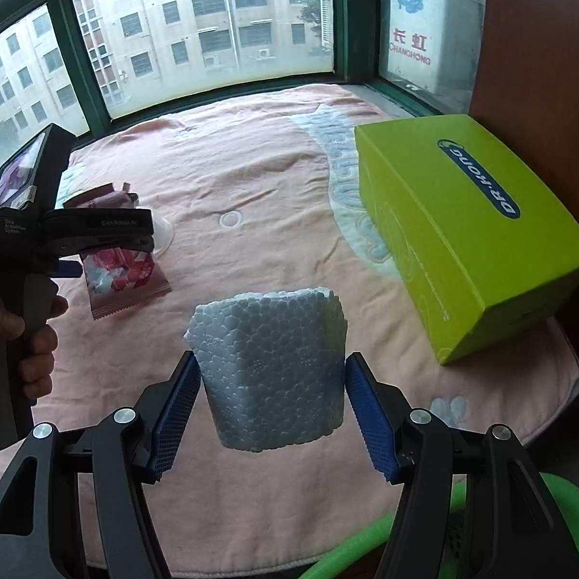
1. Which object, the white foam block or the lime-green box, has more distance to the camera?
the lime-green box
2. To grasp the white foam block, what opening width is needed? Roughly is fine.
about 56 millimetres
